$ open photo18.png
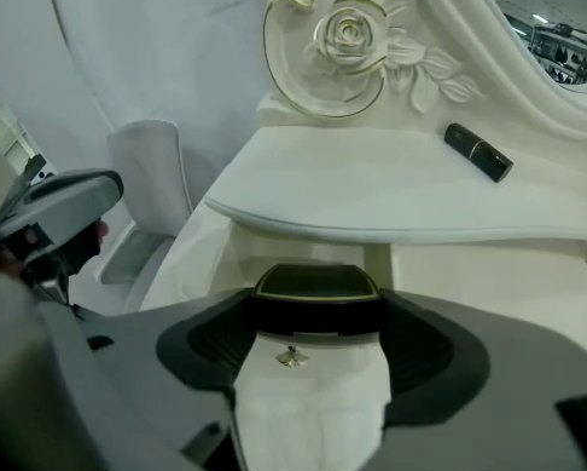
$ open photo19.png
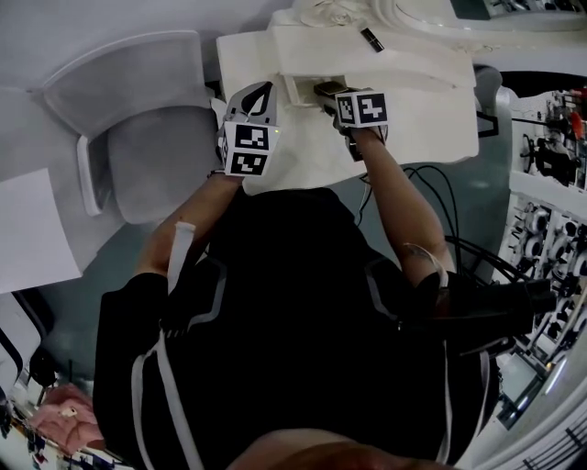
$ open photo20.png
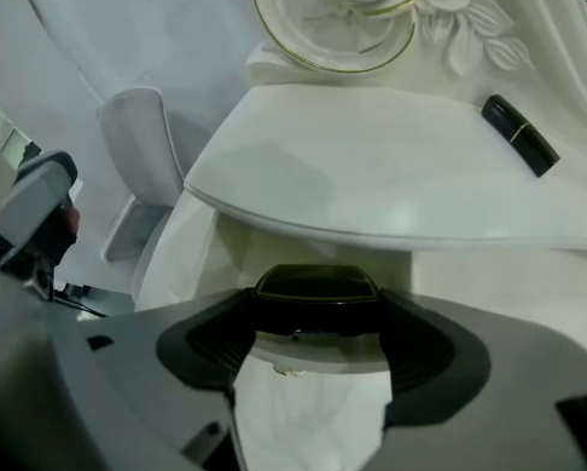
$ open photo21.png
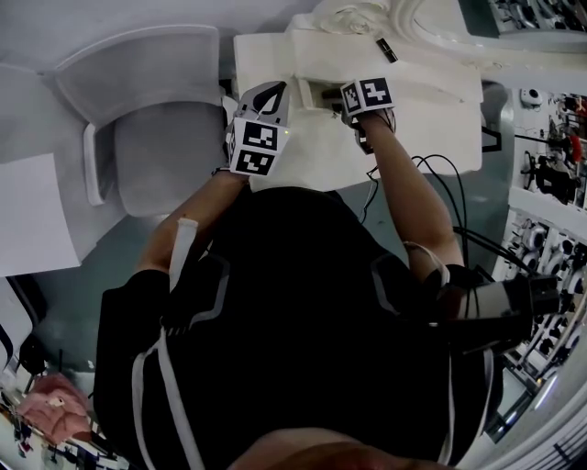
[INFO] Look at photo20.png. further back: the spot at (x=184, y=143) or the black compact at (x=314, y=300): The spot at (x=184, y=143)
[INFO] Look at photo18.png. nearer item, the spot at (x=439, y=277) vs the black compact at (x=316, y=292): The black compact at (x=316, y=292)
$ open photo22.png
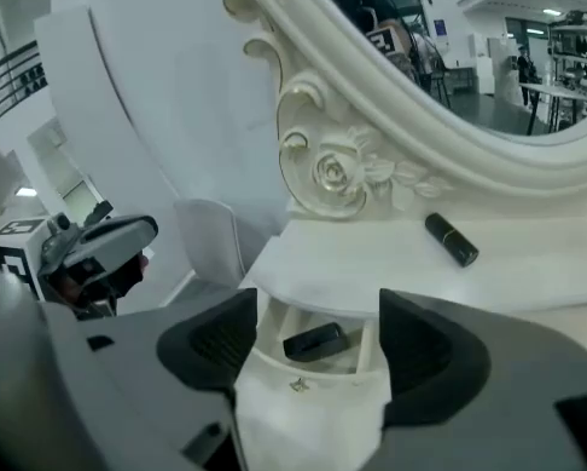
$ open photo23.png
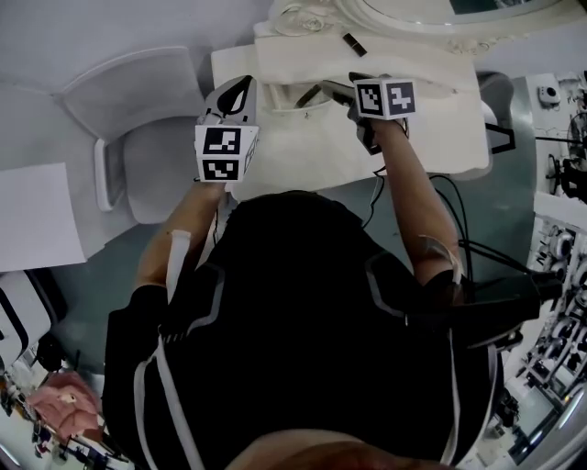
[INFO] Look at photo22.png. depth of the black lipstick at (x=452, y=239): 15.7 cm
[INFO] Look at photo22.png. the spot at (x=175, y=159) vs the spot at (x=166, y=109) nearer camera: The spot at (x=166, y=109)
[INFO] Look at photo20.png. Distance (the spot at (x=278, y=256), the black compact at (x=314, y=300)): 9.6 cm
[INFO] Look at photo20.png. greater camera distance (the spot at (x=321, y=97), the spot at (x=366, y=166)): The spot at (x=321, y=97)
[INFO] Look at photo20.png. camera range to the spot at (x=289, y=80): 13.2 cm
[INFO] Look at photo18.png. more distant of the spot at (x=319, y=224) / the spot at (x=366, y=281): The spot at (x=319, y=224)
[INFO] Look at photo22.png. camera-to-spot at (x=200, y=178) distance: 53.1 cm
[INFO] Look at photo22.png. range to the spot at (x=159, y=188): 66.7 cm
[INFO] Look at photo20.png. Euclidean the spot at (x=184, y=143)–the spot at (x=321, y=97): 45.4 cm
